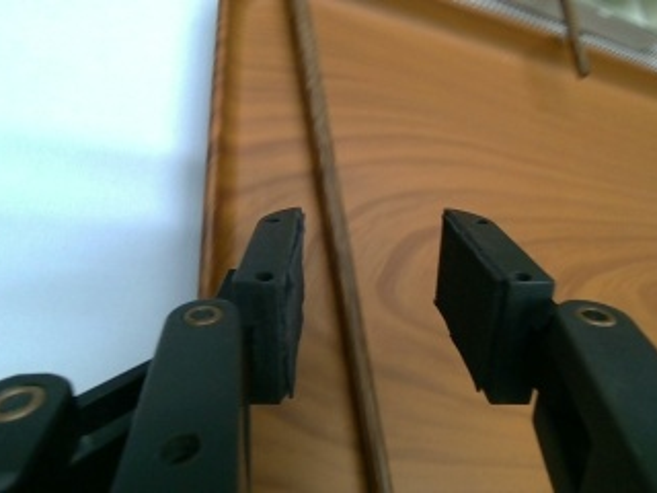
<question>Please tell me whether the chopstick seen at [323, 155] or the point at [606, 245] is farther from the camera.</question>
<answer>The point at [606, 245]</answer>
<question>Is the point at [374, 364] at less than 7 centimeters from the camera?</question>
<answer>No</answer>
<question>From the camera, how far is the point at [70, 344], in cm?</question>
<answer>Approximately 10.5 centimeters</answer>
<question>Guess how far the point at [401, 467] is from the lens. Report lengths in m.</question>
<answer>Approximately 0.120 meters</answer>
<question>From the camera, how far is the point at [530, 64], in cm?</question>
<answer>Approximately 20.4 centimeters</answer>
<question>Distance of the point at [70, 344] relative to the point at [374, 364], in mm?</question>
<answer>Approximately 77 millimeters</answer>
